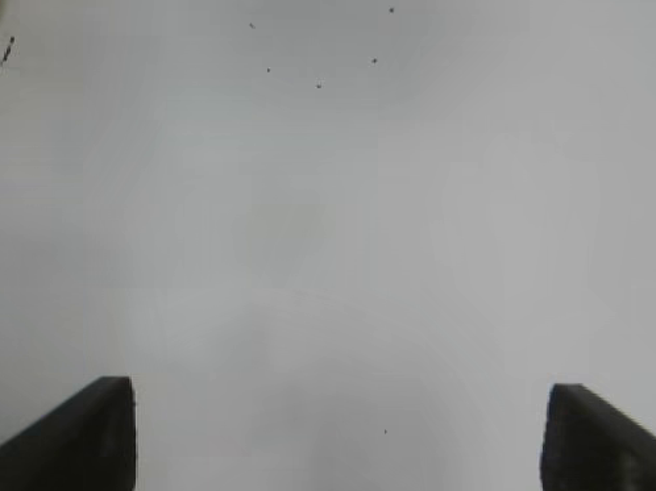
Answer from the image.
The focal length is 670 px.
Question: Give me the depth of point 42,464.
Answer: 8.8cm

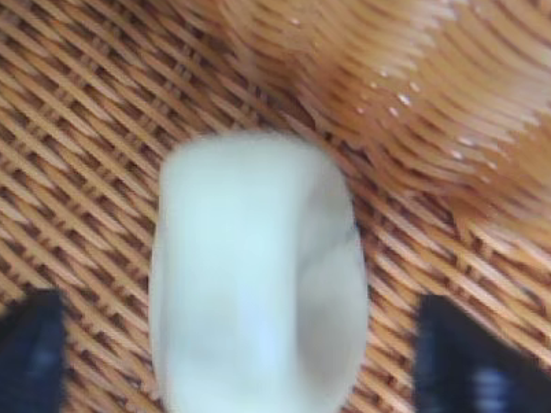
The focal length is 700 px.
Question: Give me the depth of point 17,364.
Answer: 9.9cm

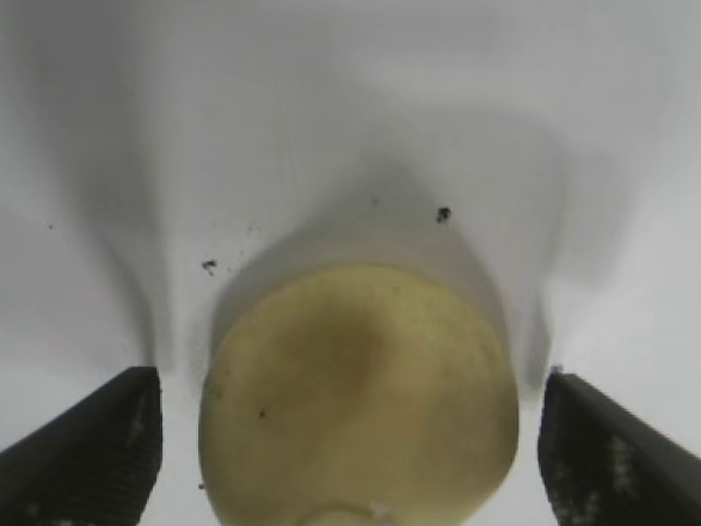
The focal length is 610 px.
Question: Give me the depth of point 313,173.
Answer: 12.2cm

